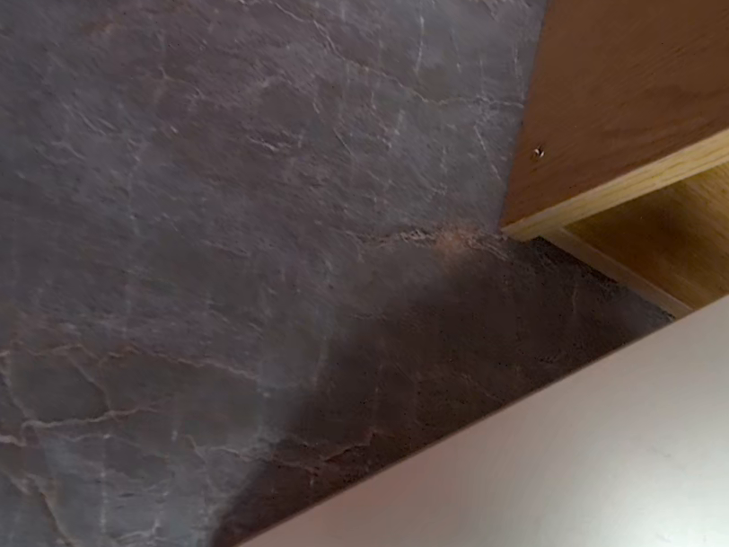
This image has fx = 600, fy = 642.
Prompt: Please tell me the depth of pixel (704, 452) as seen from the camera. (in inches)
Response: 5.6 in

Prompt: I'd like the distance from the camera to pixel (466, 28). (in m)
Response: 0.245 m

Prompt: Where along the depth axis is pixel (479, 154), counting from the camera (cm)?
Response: 23.7 cm

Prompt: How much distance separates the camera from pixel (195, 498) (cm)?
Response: 17.0 cm

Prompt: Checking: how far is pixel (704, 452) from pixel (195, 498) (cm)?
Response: 13.6 cm

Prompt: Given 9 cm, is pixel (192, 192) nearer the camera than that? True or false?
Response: false

